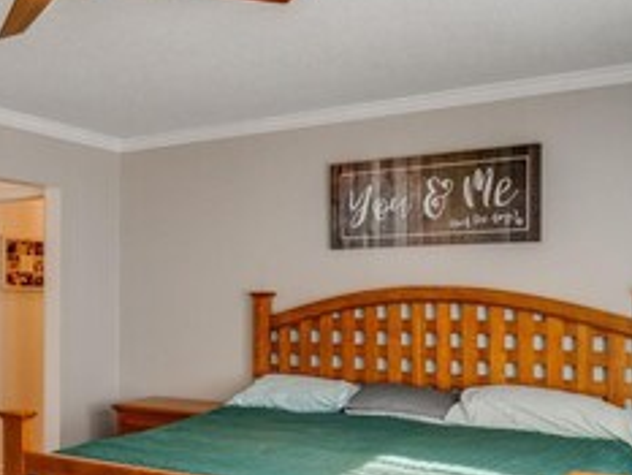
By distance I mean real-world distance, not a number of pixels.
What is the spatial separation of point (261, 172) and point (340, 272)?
81cm

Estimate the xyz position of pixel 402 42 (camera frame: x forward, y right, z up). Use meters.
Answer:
(3.79, 0.33, 0.82)

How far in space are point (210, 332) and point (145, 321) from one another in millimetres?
505

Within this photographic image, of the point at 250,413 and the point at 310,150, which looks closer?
the point at 250,413

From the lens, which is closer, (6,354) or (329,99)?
(329,99)

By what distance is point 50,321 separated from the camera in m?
4.91

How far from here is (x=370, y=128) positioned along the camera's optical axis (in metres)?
4.91

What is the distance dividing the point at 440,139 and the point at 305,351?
1384 millimetres

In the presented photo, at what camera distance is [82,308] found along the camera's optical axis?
16.7 feet

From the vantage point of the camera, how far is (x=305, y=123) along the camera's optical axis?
16.5 ft

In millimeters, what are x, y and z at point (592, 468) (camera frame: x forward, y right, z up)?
(3337, 996, -878)

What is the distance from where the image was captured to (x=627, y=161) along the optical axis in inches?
174

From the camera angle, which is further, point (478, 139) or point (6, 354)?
point (6, 354)

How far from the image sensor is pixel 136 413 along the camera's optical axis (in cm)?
474

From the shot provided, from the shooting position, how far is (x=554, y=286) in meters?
4.49

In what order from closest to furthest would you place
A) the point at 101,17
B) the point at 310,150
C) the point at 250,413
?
the point at 101,17 < the point at 250,413 < the point at 310,150

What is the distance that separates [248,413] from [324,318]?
2.80ft

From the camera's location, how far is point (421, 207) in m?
4.74

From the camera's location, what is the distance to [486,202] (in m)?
4.60

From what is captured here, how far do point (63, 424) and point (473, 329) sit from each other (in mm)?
2477

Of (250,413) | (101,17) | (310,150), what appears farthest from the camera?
(310,150)

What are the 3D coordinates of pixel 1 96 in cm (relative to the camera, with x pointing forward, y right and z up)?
(419, -167, 77)

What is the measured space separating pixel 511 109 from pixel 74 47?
2.30 metres
